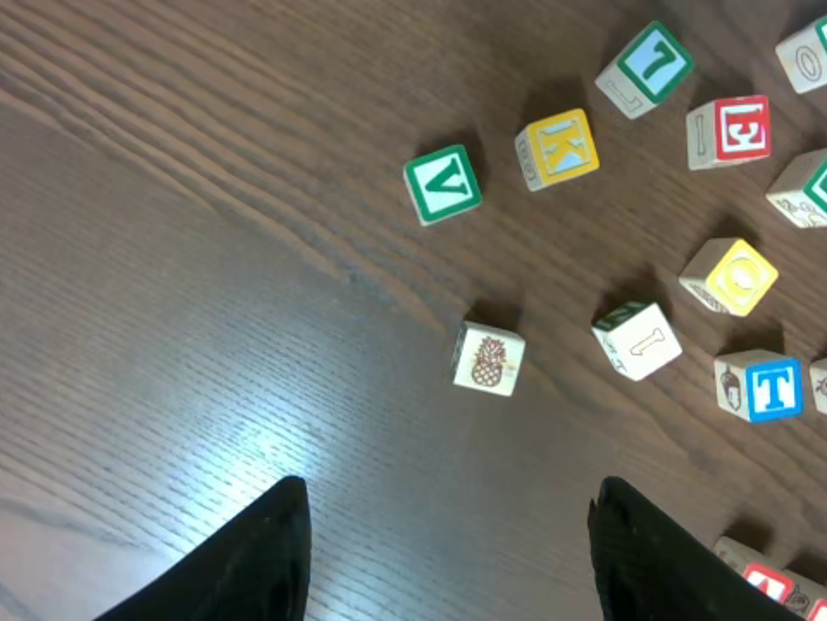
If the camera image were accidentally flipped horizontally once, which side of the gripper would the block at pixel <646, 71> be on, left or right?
left
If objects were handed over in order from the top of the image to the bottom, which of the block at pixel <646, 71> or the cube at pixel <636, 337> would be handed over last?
the cube
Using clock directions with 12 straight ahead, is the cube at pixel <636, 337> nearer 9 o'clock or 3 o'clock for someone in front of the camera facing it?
9 o'clock
